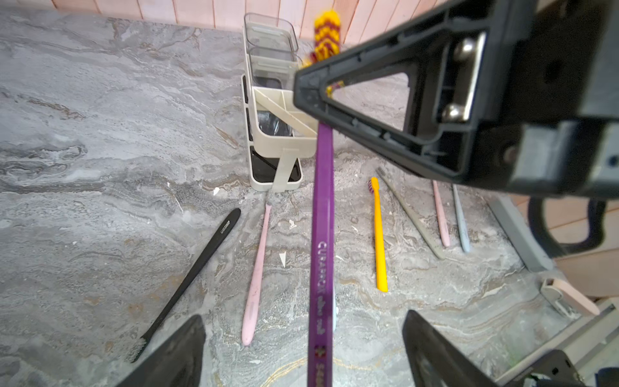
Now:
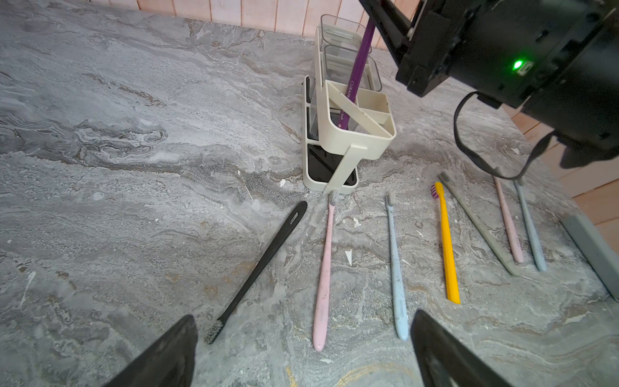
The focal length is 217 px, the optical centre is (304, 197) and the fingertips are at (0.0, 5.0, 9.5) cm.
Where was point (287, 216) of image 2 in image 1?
[219, 225]
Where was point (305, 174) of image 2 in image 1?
[247, 177]
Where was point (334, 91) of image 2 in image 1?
[261, 96]
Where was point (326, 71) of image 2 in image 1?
[255, 74]
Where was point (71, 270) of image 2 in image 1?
out of view
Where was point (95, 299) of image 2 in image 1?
[3, 334]
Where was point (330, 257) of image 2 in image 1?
[263, 259]
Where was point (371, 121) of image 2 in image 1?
[299, 123]
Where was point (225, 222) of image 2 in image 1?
[152, 238]
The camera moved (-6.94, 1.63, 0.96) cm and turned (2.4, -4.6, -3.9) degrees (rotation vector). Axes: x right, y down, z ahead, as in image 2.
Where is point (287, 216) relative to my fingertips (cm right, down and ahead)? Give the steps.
Match in image 1: (219, 225)
Lens distortion: small
With the camera's turn undone = (219, 225) rotated by (-2.4, 4.6, 3.9) degrees = (236, 228)
Parallax in x = 236 - 287 = -51 px
Pixels from centre = 236 - 304 = -68 px
Depth = (focal length * move right - pixels from centre * move ahead) / parallax = (217 * (-6.94) - (-68) * 0.96) / (-51) = (-1505.98 - (-65.28)) / (-51) = -1440.7 / (-51) = 28.2 cm
Right of the camera ≈ -2.1 cm
Down from the camera ≈ 2.3 cm
Offset = (right, down, depth) - fingertips = (-2.1, 2.3, 28.2) - (0.0, 5.0, 9.5) = (-2.1, -2.7, 18.7) cm
Is that point where the fingertips would close? no
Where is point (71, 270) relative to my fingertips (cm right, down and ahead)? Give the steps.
Match in image 1: out of view, so can't triangulate
Estimated depth ≈ 21.3 cm
Right of the camera ≈ -22.9 cm
Down from the camera ≈ 6.7 cm
Offset = (right, down, depth) - fingertips = (-22.9, 6.7, 21.3) - (0.0, 5.0, 9.5) = (-22.9, 1.7, 11.8) cm
Is that point where the fingertips would close? no
